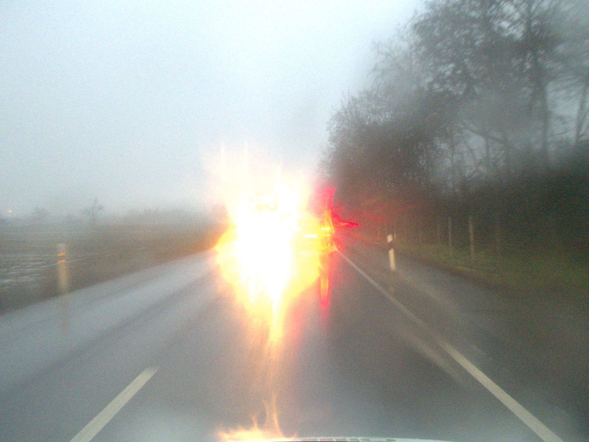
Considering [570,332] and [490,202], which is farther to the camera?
[490,202]

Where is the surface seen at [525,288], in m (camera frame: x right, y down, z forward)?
(5.55, 1.56, 14.10)

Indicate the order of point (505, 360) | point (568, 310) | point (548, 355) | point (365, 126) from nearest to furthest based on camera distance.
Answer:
point (505, 360) → point (548, 355) → point (568, 310) → point (365, 126)

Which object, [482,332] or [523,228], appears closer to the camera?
[482,332]

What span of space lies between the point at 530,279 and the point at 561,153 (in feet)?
24.5

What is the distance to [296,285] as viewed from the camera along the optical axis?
74.6ft

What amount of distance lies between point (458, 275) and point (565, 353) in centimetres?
1134

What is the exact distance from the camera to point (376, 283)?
47.1 feet

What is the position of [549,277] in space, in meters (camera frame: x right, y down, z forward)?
(7.01, 1.47, 16.07)

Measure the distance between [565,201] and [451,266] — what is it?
5.02m

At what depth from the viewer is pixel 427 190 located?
117ft

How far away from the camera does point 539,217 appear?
18.6 metres

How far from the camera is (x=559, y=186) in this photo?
17.4 metres

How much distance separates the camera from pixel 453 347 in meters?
7.20

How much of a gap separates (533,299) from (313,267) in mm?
10869

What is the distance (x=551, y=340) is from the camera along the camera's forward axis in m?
8.53

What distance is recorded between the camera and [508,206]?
23085mm

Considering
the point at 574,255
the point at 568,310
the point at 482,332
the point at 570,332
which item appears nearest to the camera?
the point at 482,332

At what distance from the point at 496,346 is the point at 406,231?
34581 mm

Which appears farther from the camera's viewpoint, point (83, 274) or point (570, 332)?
point (83, 274)

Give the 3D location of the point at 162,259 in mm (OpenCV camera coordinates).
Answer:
(-6052, 1653, 27464)

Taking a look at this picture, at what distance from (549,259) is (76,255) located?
13566mm

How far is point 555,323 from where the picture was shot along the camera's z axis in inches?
386
